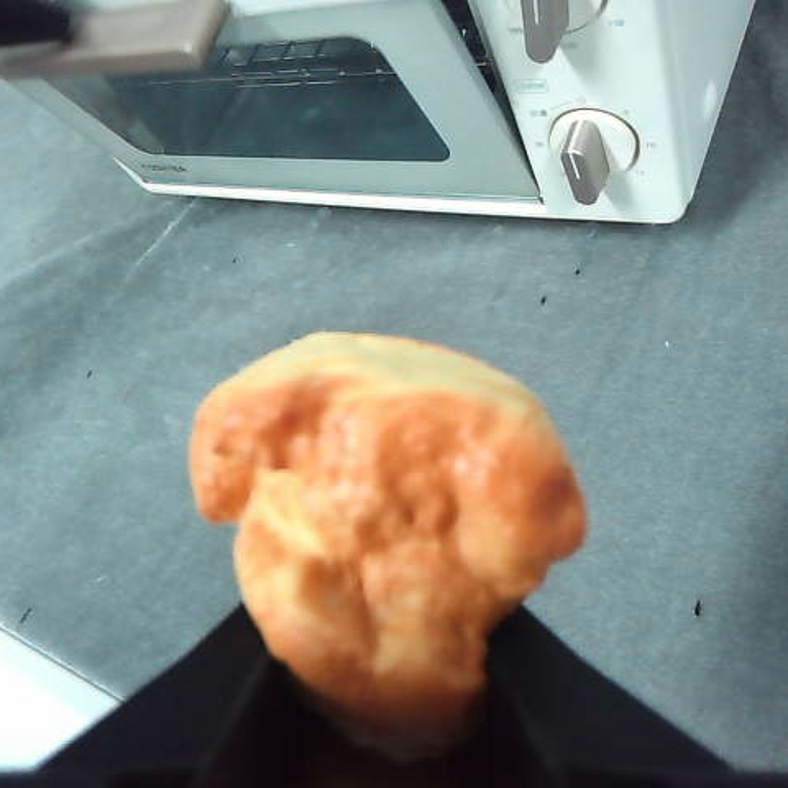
Judging by the image, how wide do you think the golden-orange bread at (388, 511) is in centimetres?
~4.1 centimeters
Is the oven at (626, 68) or is the golden-orange bread at (388, 511) the farther one from the camera?
the oven
